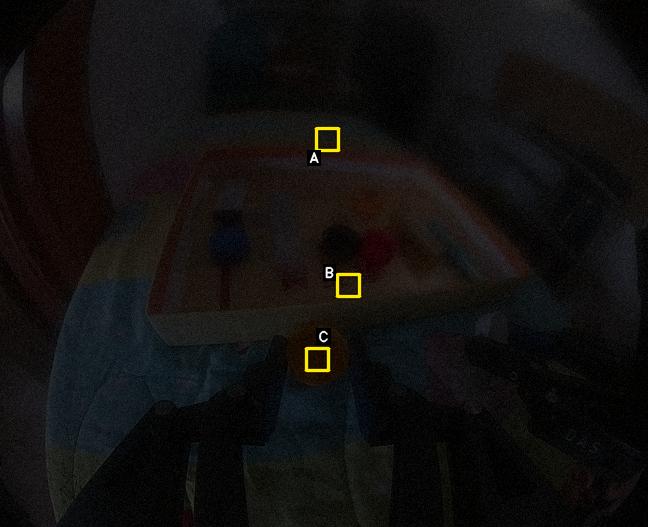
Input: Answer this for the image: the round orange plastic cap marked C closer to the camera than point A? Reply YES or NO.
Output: YES
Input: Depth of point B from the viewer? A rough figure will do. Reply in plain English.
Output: The camera depth at point B is 18 cm.
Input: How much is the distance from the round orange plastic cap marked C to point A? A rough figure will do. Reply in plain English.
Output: Measured in 3D, the distance from the round orange plastic cap marked C to point A is 43 cm.
